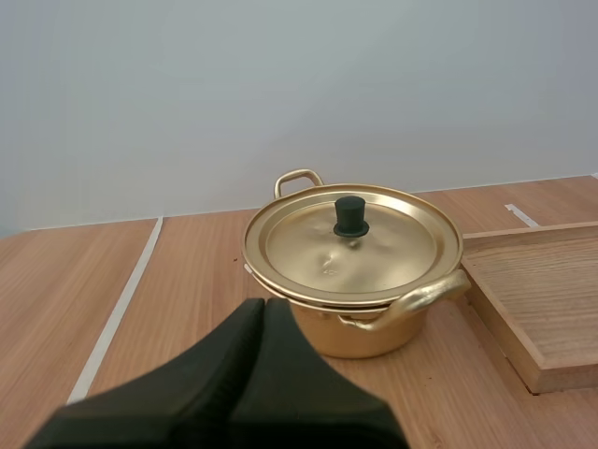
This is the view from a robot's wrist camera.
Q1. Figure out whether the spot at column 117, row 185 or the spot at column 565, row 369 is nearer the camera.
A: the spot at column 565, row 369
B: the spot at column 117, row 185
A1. A

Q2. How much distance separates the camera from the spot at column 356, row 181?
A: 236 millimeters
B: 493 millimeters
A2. B

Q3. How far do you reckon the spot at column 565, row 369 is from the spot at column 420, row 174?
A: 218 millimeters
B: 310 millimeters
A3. B

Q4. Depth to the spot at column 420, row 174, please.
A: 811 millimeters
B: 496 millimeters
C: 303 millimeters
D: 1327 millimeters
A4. B

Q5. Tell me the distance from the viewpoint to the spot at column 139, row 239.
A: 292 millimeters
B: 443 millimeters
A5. B

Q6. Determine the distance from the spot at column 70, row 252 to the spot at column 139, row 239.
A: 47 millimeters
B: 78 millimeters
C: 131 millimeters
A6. B

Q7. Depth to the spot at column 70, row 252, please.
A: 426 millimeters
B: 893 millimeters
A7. A

